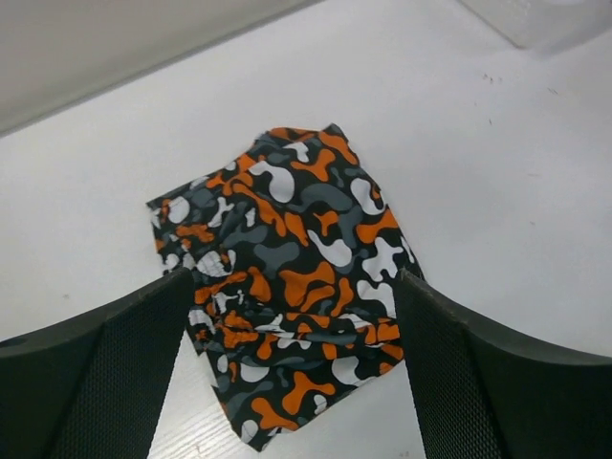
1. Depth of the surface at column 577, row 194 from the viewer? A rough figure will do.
0.47 m or so.
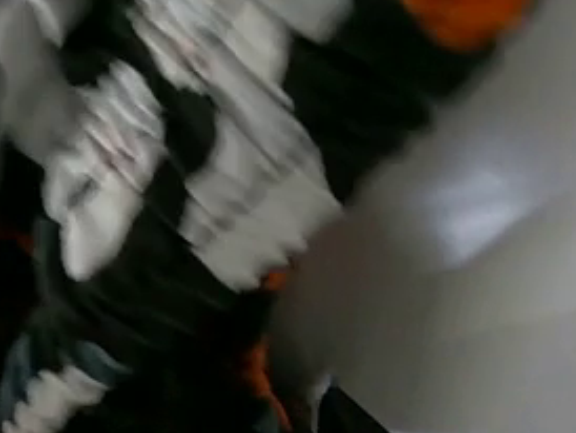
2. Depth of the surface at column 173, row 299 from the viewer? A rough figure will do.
0.08 m or so.
